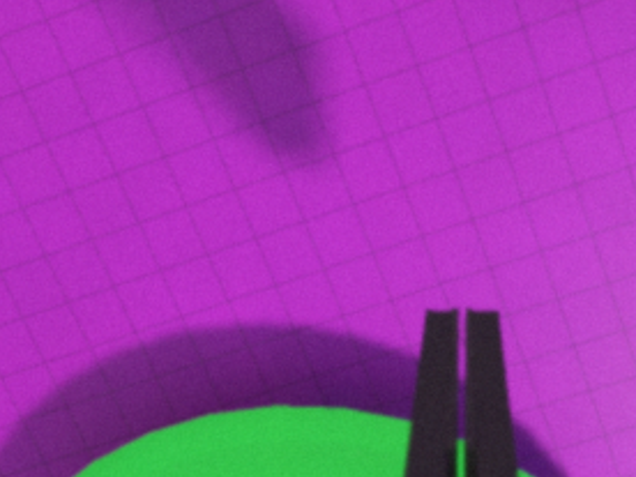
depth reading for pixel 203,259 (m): 0.168
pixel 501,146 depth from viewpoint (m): 0.146
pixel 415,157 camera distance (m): 0.151
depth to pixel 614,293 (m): 0.149
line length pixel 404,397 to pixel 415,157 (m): 0.056
